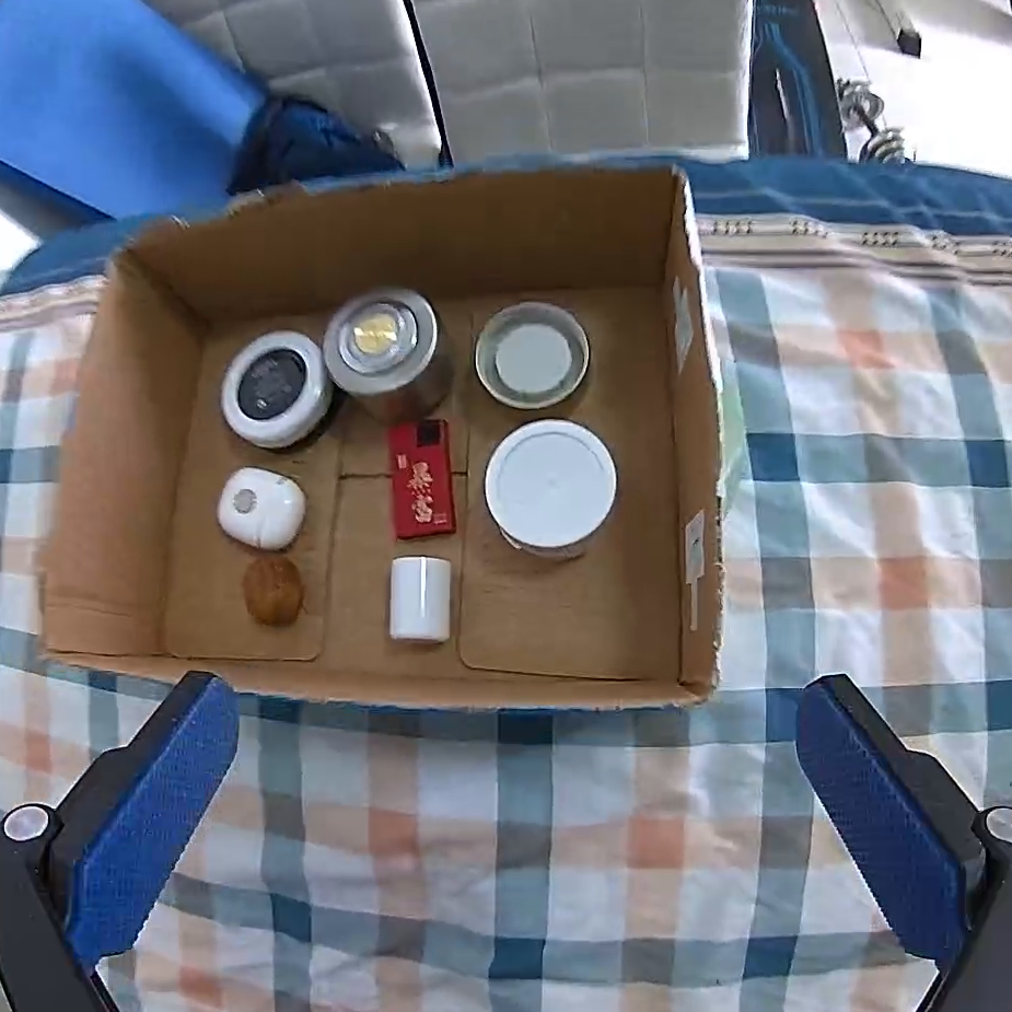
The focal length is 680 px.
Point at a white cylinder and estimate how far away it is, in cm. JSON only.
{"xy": [419, 598], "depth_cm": 34.3}
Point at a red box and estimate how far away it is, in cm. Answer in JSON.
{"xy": [425, 481], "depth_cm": 37.7}
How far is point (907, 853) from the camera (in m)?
0.069
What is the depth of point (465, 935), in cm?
31.2
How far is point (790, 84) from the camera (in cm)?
113.0
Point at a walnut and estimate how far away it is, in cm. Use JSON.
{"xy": [271, 591], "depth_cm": 35.7}
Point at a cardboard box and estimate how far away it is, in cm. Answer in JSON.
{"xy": [138, 596], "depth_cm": 36.1}
